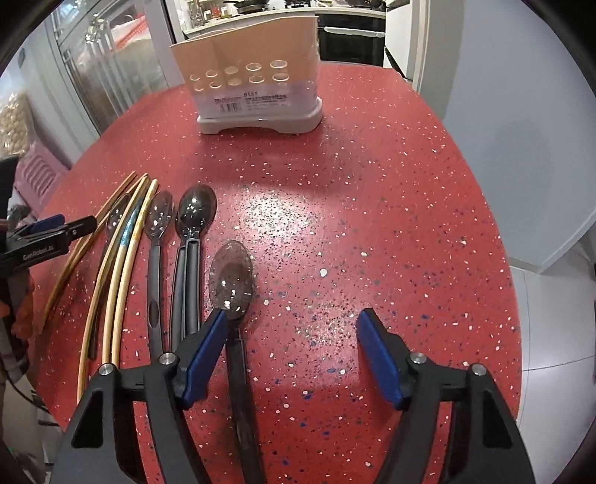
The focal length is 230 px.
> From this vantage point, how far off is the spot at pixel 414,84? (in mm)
340 millimetres
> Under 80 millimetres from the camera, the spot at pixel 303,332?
no
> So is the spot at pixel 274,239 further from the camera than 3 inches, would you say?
yes
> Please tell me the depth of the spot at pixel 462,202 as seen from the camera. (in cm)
15.7 centimetres
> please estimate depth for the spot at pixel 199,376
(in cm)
7.2 centimetres
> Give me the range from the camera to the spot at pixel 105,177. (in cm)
24.7 centimetres
